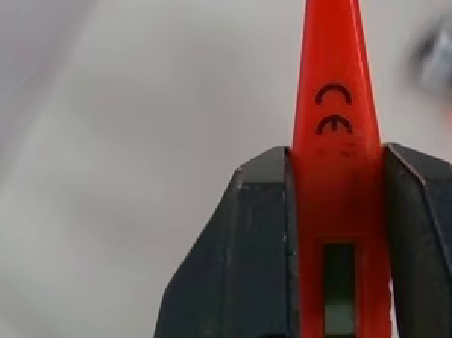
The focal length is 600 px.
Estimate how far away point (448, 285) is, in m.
0.065
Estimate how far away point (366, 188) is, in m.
0.094
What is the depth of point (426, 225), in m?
0.074
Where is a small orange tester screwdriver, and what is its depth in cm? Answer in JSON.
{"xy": [337, 149], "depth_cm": 9.5}
